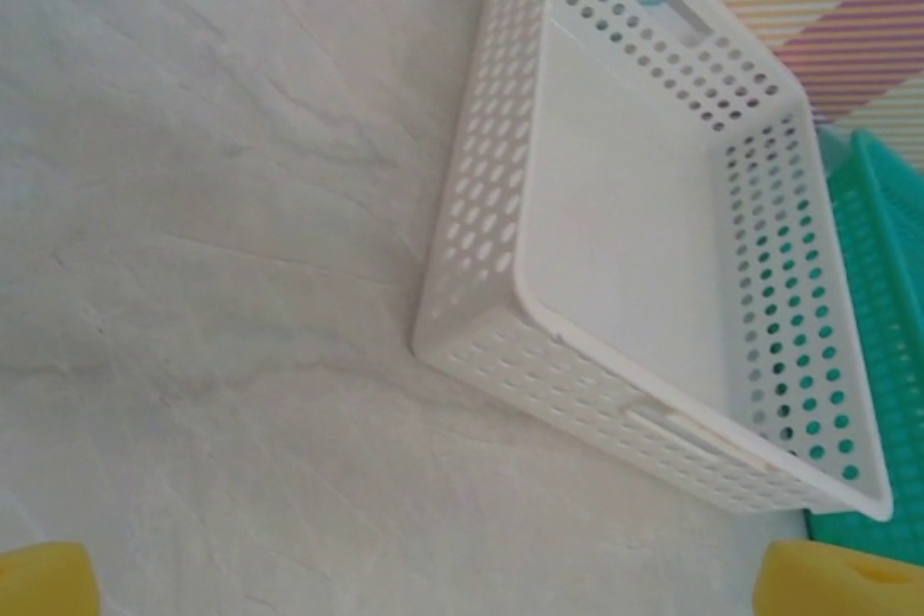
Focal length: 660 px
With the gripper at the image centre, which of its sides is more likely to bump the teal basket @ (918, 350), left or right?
Right

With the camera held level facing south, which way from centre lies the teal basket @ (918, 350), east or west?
West

